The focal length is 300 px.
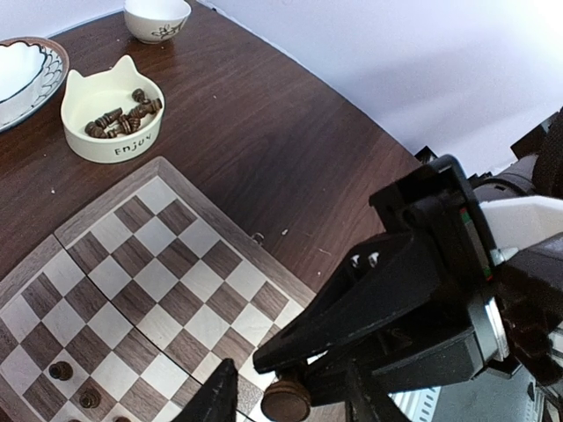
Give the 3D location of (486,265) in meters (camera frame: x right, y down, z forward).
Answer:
(0.074, 0.017, 0.093)

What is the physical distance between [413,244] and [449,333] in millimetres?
37

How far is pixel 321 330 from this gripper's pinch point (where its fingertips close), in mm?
18

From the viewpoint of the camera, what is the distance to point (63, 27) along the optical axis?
35.5 centimetres

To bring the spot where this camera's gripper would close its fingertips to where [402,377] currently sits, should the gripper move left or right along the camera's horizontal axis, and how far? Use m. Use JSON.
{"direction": "right", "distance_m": 0.040}

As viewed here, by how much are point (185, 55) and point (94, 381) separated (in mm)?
483

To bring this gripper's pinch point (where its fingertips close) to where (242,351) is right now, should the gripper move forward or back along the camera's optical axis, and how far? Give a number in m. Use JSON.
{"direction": "forward", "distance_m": 0.150}

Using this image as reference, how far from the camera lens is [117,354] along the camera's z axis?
0.639ft

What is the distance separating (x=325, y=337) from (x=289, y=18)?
67.6 centimetres

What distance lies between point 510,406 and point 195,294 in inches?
23.88

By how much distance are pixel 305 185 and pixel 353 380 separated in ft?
1.113

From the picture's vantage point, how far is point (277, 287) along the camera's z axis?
28.9cm

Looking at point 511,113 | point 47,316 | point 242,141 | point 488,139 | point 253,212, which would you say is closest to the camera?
point 47,316

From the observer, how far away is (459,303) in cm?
9.2

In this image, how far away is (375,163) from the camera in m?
0.507

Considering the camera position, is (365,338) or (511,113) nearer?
(365,338)

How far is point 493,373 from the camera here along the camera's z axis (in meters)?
0.101

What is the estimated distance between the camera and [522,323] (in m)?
0.058

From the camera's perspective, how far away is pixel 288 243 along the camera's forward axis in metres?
0.349

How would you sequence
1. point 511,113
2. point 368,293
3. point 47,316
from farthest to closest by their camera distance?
point 511,113, point 47,316, point 368,293

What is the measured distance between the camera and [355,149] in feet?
1.647

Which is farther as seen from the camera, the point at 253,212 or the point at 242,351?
the point at 253,212

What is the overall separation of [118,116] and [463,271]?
1.207 feet

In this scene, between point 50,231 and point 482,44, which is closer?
point 50,231

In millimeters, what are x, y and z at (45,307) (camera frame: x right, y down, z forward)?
(-203, 73, 181)

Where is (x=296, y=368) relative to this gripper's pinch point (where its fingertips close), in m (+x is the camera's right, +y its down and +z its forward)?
(0.002, 0.005, 0.012)

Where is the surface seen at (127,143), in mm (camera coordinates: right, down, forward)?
(-175, -82, 282)
